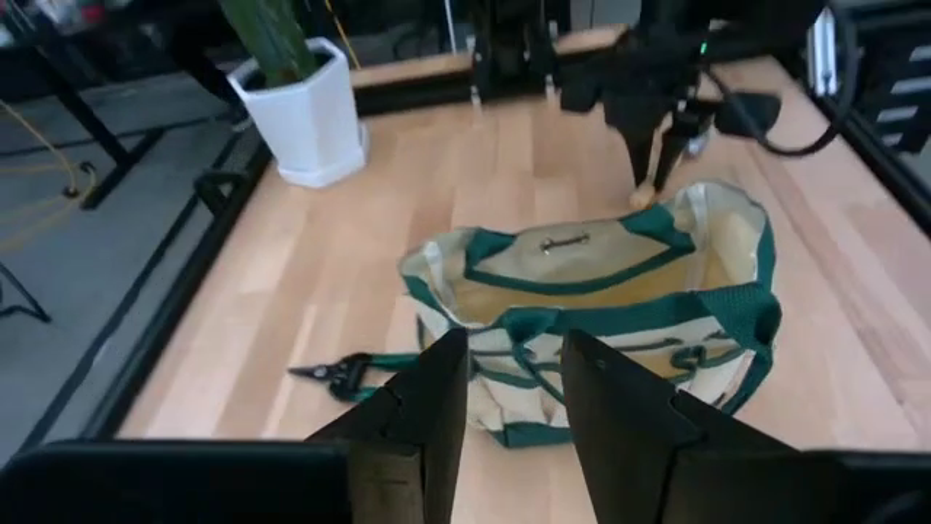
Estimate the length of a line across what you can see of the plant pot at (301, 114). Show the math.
Physical span ~ 12.3 cm
Edge pixels: (263, 135), (351, 91)
Apparent span = sqrt((351 - 263)**2 + (135 - 91)**2) = 98 px
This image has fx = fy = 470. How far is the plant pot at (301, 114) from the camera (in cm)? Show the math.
Distance from the camera = focal length * physical span / apparent span = 470 * 12.3 / 98 = 59.0 cm
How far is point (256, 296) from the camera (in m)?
0.517
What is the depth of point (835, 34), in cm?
56.5
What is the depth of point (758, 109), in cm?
39.1
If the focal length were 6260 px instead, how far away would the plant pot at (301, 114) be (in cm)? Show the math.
Distance from the camera = focal length * physical span / apparent span = 6260 * 12.3 / 98 = 785.7 cm
